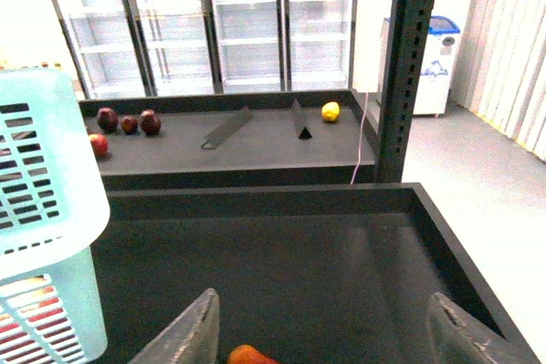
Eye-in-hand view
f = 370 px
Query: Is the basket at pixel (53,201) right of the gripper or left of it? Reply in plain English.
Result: Confirmed: left.
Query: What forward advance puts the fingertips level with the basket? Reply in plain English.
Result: Looks like 30.2 cm.
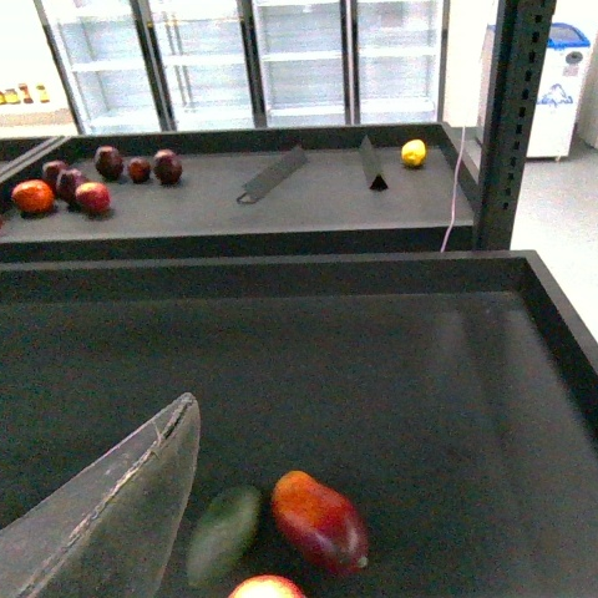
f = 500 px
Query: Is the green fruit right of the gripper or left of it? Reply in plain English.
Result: Confirmed: left.
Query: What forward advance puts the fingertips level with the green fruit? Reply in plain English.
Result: Looks like 21.4 cm.
